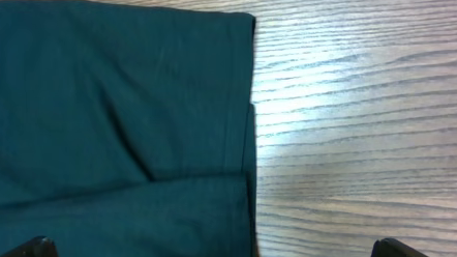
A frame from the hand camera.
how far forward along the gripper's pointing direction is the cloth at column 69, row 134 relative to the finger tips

23.5 centimetres in the pointing direction.

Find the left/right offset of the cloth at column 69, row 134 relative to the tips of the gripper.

Maybe 14.7 centimetres to the left.

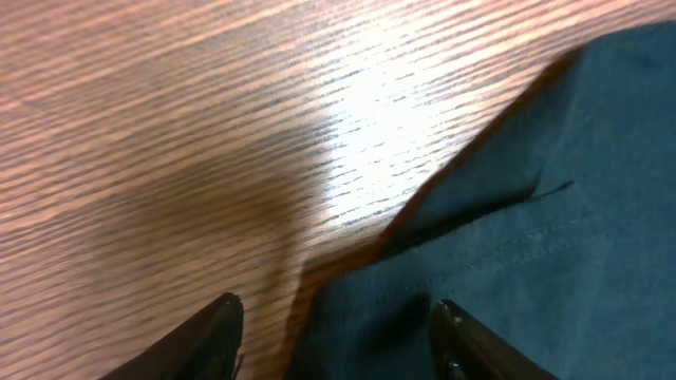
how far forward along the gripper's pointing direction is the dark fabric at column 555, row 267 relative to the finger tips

3.9 centimetres in the pointing direction.

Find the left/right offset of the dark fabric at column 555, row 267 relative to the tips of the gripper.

Maybe 8.8 centimetres to the right.

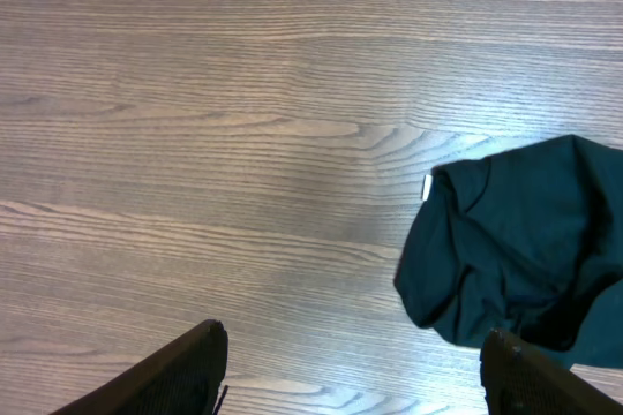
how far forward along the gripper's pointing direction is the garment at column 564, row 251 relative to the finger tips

23.3 centimetres in the pointing direction.

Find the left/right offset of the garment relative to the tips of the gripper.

Maybe 20.0 centimetres to the right.

